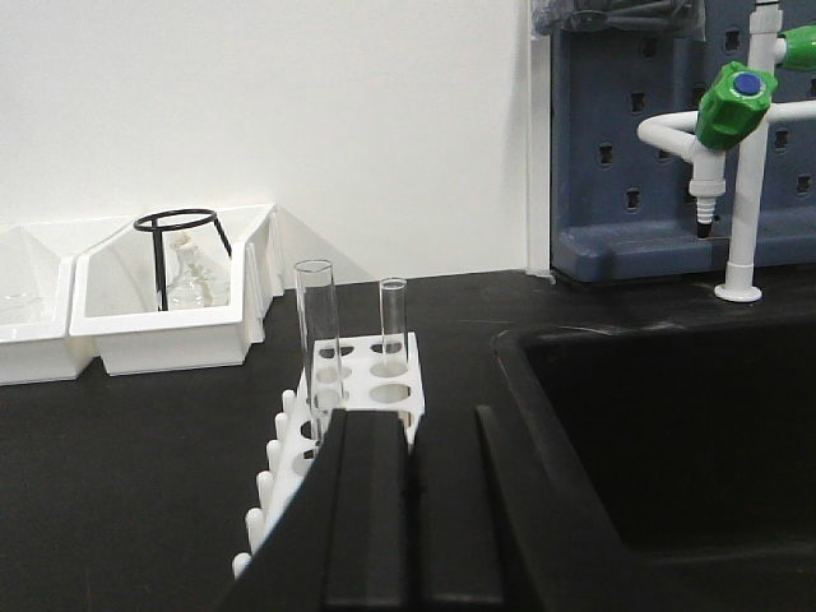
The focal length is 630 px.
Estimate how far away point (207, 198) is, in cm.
76.7
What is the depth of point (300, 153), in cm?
75.5
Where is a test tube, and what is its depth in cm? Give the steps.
Location: (392, 287)
Edges: (392, 278), (392, 375)
Span in the image = 375 − 278 = 97 px
Physical span ≈ 5.5 cm
Distance from the camera = focal length × physical span ÷ span in the image = 630 × 5.5 ÷ 97 = 35.7 cm
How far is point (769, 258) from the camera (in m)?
0.701
